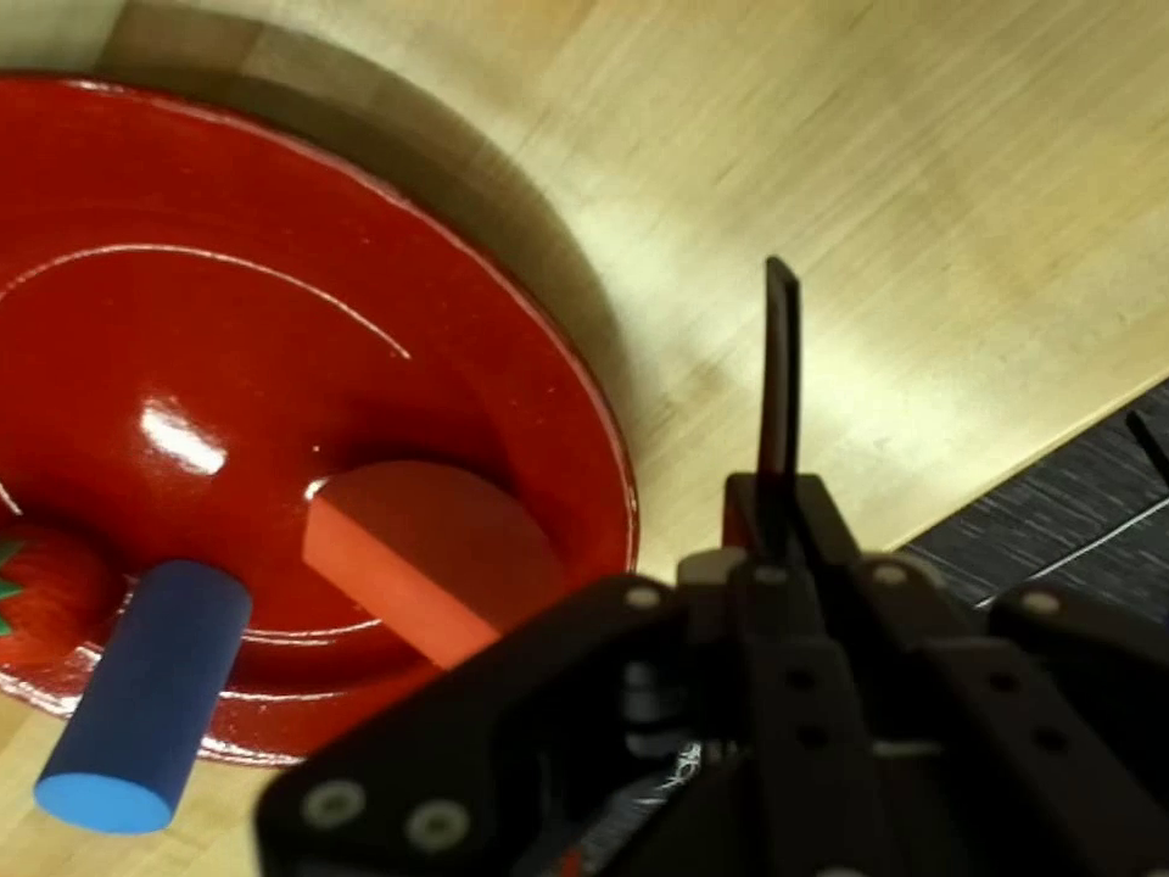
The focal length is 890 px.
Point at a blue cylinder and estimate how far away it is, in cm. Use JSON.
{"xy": [156, 683], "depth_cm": 27.5}
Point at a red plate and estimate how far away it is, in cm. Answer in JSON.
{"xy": [194, 330], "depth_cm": 24.9}
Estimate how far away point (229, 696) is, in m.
0.33
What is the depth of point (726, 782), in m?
0.09
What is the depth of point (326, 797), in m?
0.08
